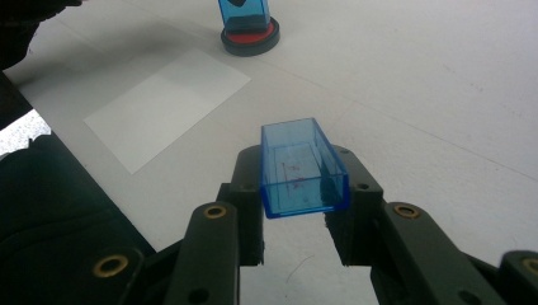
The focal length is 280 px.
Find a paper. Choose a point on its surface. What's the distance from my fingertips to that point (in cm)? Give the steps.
Where the fingertips would meet: pixel (290, 168), depth ~ 11.2 cm
Paper: pixel (151, 115), depth ~ 27.6 cm
Forward = object depth - fingertip depth = 27.6 - 11.2 = 16.4 cm
Right of the fingertips ~ -12.6 cm
Down from the fingertips ~ -4.4 cm
Distance = sqrt(forward**2 + right**2 + down**2) = sqrt(16.4**2 + (-12.6)**2 + (-4.4)**2) = 21.1 cm
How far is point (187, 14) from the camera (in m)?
0.387
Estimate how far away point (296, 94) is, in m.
0.265
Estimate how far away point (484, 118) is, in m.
0.219
